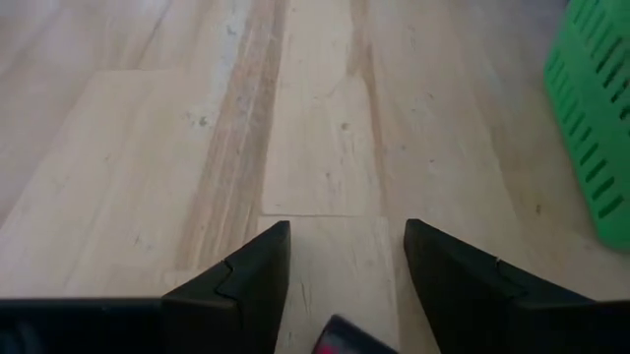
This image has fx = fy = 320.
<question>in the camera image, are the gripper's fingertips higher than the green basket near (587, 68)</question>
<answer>no</answer>
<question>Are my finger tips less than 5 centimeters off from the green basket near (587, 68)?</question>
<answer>no</answer>
